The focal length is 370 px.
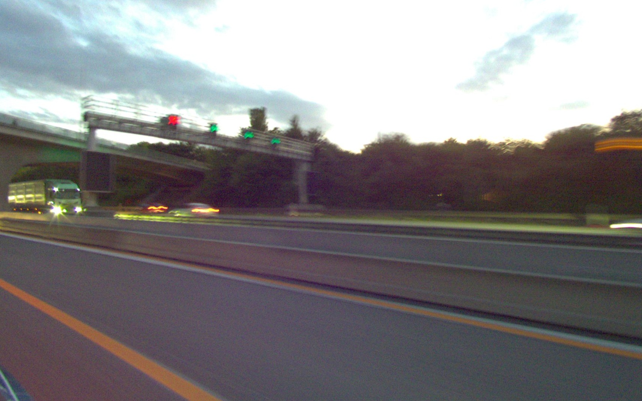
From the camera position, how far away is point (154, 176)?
209ft

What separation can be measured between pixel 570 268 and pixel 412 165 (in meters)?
30.8

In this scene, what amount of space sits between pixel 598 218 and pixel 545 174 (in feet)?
21.1

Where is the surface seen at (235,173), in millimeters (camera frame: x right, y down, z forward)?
(-11031, -3427, 47391)

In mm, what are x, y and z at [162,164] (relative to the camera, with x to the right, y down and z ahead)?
(-21958, -4866, 50568)

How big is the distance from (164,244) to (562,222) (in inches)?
1015

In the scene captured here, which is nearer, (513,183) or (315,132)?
(513,183)

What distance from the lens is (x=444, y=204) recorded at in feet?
108

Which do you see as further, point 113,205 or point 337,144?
point 113,205

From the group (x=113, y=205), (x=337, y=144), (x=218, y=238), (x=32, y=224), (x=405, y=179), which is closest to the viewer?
(x=218, y=238)

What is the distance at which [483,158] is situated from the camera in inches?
1282

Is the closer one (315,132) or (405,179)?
(405,179)

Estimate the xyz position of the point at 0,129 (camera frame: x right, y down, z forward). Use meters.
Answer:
(-25.22, -5.38, 28.01)

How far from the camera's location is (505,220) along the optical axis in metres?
27.9

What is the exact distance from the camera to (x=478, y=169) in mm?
31427

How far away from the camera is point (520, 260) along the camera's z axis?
5375 millimetres

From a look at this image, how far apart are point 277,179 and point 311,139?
275 inches

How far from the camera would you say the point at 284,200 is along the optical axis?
43.4m

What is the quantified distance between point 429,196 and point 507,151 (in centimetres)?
736

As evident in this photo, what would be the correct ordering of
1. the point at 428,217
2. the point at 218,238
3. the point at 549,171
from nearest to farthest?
the point at 218,238
the point at 549,171
the point at 428,217

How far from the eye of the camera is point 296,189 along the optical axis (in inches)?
1687

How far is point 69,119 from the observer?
69.1 feet

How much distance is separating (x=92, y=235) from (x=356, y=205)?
93.3ft
